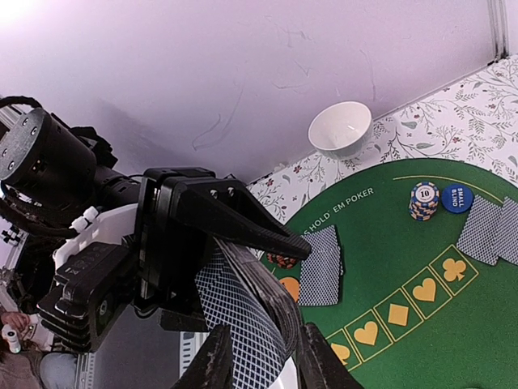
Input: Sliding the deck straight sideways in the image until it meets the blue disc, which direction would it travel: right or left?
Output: right
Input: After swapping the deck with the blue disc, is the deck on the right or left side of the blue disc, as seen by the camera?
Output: right
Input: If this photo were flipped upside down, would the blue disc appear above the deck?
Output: no
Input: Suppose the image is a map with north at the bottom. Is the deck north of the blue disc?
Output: yes
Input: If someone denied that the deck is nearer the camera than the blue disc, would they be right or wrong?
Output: wrong
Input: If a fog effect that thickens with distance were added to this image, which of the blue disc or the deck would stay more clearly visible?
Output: the deck
